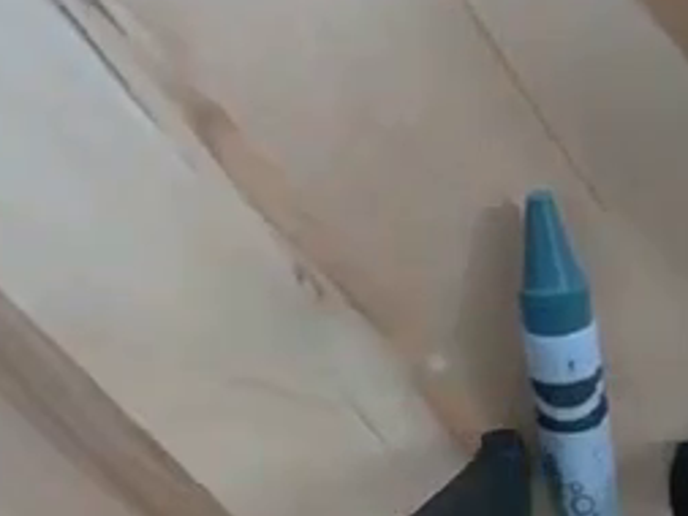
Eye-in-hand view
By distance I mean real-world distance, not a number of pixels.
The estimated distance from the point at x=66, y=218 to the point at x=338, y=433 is 0.038 m.
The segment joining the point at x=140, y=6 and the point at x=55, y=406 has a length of 0.051 m.
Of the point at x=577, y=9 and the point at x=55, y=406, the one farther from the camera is the point at x=55, y=406.
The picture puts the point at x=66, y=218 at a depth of 0.106 m.
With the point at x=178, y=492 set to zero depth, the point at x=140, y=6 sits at -0.022 m.
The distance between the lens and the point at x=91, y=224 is 0.105 m.
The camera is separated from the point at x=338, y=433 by 0.103 m.
